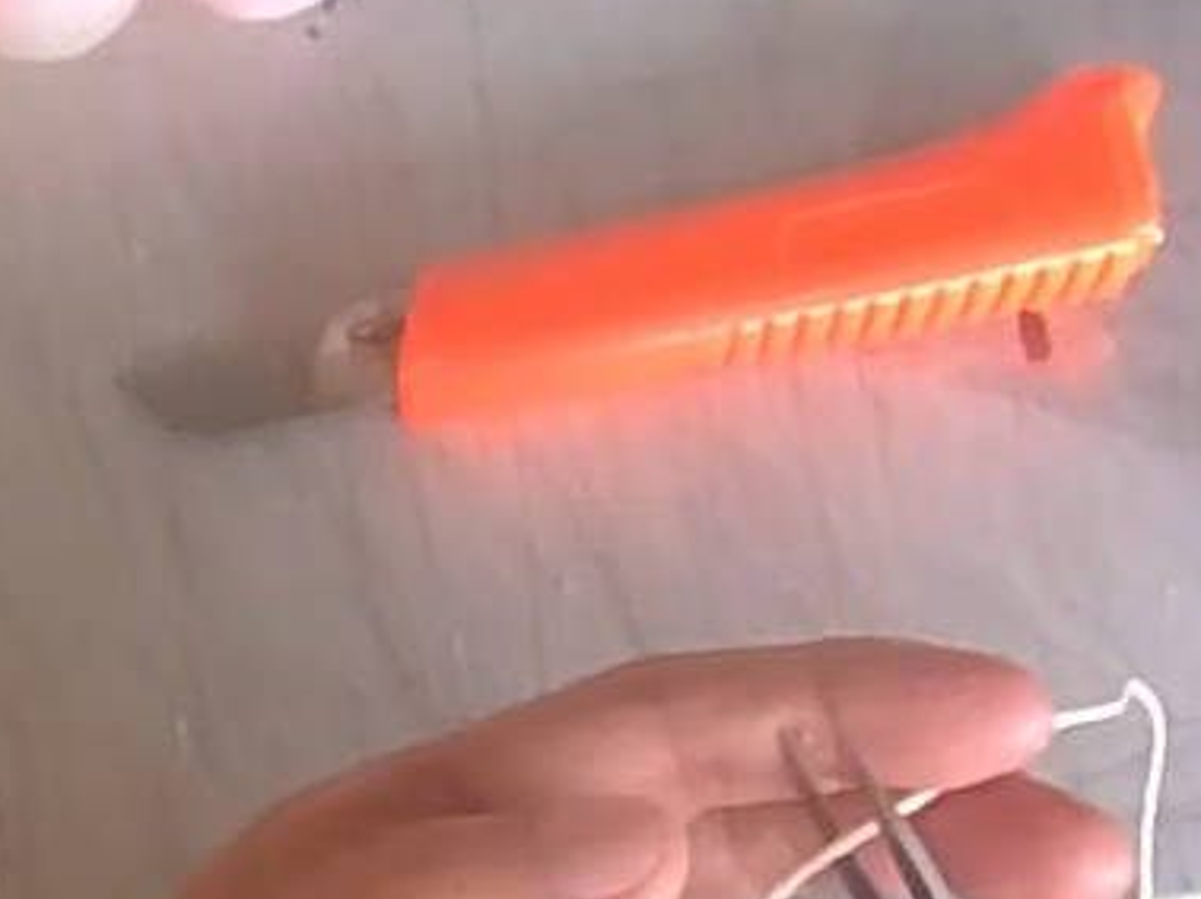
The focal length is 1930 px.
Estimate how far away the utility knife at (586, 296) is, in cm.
30.9
